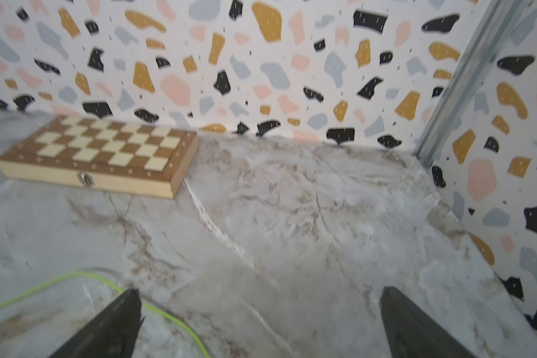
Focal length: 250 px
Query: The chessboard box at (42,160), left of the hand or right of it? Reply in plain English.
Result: Looks like left.
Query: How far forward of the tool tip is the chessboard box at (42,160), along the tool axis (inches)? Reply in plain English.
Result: About 9.2 inches.
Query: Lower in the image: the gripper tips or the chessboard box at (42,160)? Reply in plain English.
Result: The gripper tips are lower in the image.
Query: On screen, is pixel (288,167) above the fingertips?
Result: Yes.
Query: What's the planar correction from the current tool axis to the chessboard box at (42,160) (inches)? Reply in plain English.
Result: Move 11.9 inches left and 2.4 inches down.
